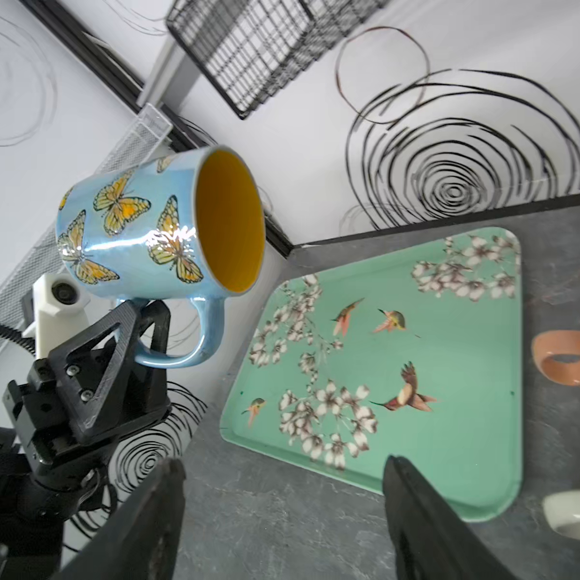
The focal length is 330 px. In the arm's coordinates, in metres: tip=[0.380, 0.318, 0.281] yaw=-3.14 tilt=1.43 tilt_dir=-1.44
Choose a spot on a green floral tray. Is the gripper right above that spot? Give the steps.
Green floral tray: at (382, 369)
Going straight down, the gripper lands: below the picture
Offset right in the picture: about -0.062 m
Offset up in the picture: about 0.223 m
Picture right, in the arm's axes = (cos(yaw), sin(yaw)) = (cos(-3.14), sin(-3.14)) = (-1.000, -0.002)
Picture up, in the arm's axes = (-sin(yaw), cos(yaw)) = (0.002, -1.000)
Move = offset right * picture right + offset up * picture up = -0.062 * (-1.000, -0.002) + 0.223 * (0.002, -1.000) = (0.062, -0.223) m
New position = tip + move = (0.380, 0.318) + (0.062, -0.223) = (0.442, 0.095) m
Length of the move = sqrt(0.062^2 + (-0.223)^2) = 0.231 m
Lined up (within 0.02 m)? 0.231 >= 0.02, so no
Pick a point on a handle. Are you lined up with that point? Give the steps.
Handle: at (553, 343)
Going straight down, the gripper lands: below the picture
Offset right in the picture: about 0.093 m
Offset up in the picture: about 0.112 m
Picture right, in the arm's axes = (cos(yaw), sin(yaw)) = (cos(-3.14), sin(-3.14)) = (-1.000, -0.002)
Picture up, in the arm's axes = (-sin(yaw), cos(yaw)) = (0.002, -1.000)
Move = offset right * picture right + offset up * picture up = 0.093 * (-1.000, -0.002) + 0.112 * (0.002, -1.000) = (-0.093, -0.112) m
New position = tip + move = (0.380, 0.318) + (-0.093, -0.112) = (0.287, 0.206) m
Length of the move = sqrt((-0.093)^2 + (-0.112)^2) = 0.146 m
Lined up (within 0.02 m)? 0.146 >= 0.02, so no
